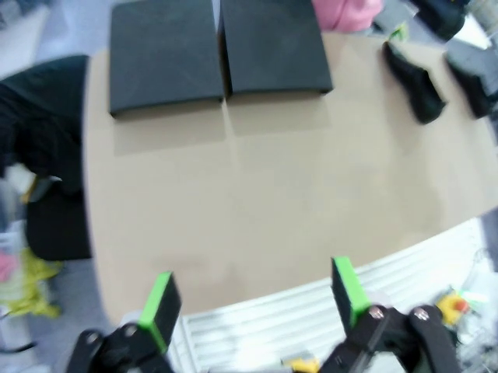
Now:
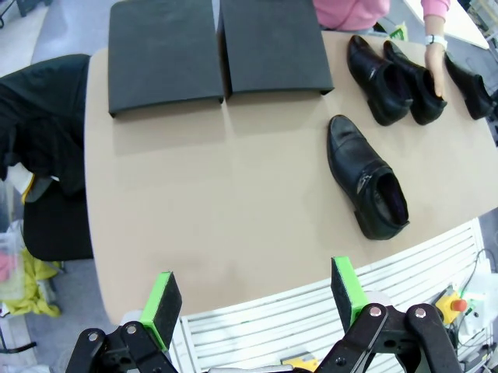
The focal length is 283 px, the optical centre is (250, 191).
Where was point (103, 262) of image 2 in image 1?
[103, 261]
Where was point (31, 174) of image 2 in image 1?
[34, 174]
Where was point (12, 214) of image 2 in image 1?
[14, 214]
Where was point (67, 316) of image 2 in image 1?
[67, 317]
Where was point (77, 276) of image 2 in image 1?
[78, 276]
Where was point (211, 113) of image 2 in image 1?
[211, 113]
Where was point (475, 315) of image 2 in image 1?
[474, 313]
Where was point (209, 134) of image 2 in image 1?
[209, 134]
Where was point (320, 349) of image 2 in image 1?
[319, 347]
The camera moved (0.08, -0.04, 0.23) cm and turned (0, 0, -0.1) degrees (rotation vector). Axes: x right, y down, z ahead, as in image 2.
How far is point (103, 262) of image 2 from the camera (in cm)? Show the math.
In image 1: (103, 261)
Lens distortion: too large to triangulate
Estimated depth ≈ 44.5 cm
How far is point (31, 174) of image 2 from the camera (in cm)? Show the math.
In image 1: (34, 174)
Lens distortion: too large to triangulate
Estimated depth ≈ 81.9 cm
